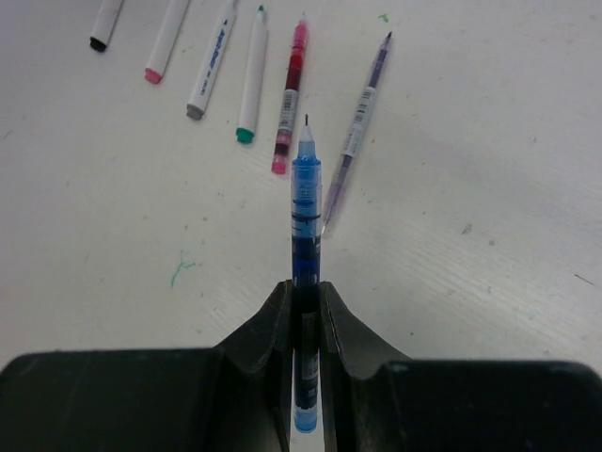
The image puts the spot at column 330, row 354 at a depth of 8.0 centimeters.
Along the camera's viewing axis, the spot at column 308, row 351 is 13.0 centimeters out.
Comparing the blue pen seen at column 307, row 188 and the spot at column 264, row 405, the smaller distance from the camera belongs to the spot at column 264, row 405.
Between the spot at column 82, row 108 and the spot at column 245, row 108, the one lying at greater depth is the spot at column 82, row 108.
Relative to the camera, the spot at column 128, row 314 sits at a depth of 26.0 centimeters.
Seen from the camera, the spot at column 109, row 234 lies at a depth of 27.9 centimeters.
